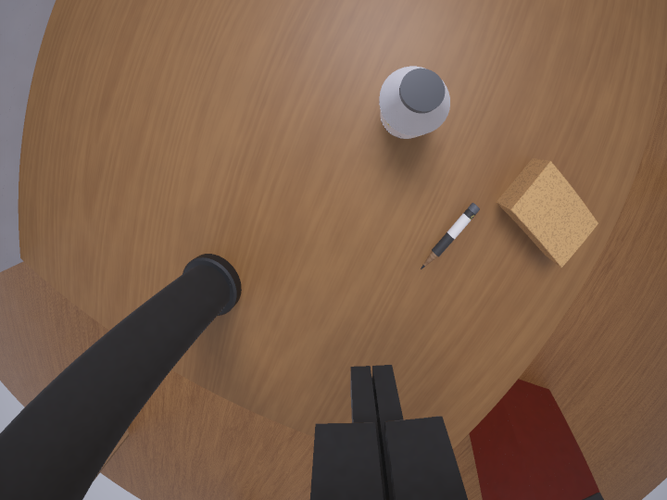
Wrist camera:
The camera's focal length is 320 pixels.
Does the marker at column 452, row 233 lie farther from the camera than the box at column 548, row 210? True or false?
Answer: True
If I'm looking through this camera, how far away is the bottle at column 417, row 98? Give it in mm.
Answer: ~189 millimeters
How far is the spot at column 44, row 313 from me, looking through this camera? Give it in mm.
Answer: ~1723 millimeters
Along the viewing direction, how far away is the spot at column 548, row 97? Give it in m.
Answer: ~0.298 meters
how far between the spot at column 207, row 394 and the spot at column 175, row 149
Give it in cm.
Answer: ~163.0 centimeters
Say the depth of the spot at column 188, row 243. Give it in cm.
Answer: ~42.8 centimeters
